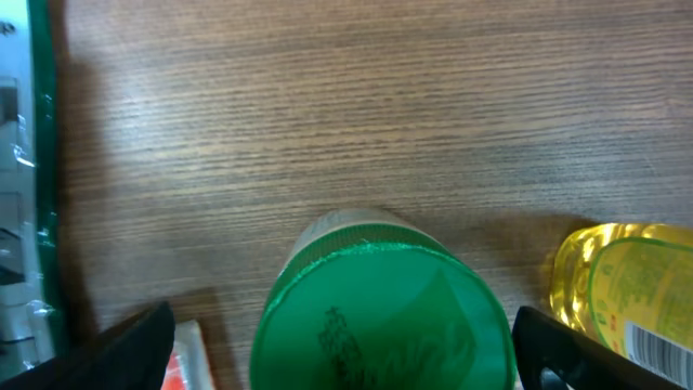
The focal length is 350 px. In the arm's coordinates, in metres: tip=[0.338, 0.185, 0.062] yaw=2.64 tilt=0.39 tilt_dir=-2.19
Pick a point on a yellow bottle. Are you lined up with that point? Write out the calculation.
Yellow bottle: at (620, 291)
Where the gripper would land: (342, 323)
Gap right in the picture ≈ 0.108 m
Gap up in the picture ≈ -0.003 m
Picture right, in the arm's axes = (cos(yaw), sin(yaw)) = (cos(2.64), sin(2.64)) = (-0.877, 0.481)
Picture up, in the arm's axes = (-sin(yaw), cos(yaw)) = (-0.481, -0.877)
Move = gap right * picture right + gap up * picture up = 0.108 * (-0.877, 0.481) + (-0.003) * (-0.481, -0.877) = (-0.093, 0.055) m
New position = tip + move = (0.338, 0.185) + (-0.093, 0.055) = (0.245, 0.240) m
Distance to move = sqrt((-0.093)^2 + 0.055^2) = 0.108 m
Lined up (within 0.02 m)? 0.108 >= 0.02, so no
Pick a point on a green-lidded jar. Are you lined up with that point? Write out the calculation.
Green-lidded jar: at (373, 287)
Where the gripper would land: (342, 323)
Gap right in the picture ≈ 0.005 m
Gap up in the picture ≈ 0.015 m
Picture right, in the arm's axes = (cos(yaw), sin(yaw)) = (cos(2.64), sin(2.64)) = (-0.877, 0.481)
Picture up, in the arm's axes = (-sin(yaw), cos(yaw)) = (-0.481, -0.877)
Move = gap right * picture right + gap up * picture up = 0.005 * (-0.877, 0.481) + 0.015 * (-0.481, -0.877) = (-0.012, -0.011) m
New position = tip + move = (0.338, 0.185) + (-0.012, -0.011) = (0.326, 0.174) m
Distance to move = sqrt((-0.012)^2 + (-0.011)^2) = 0.016 m
Lined up (within 0.02 m)? 0.016 < 0.02, so yes
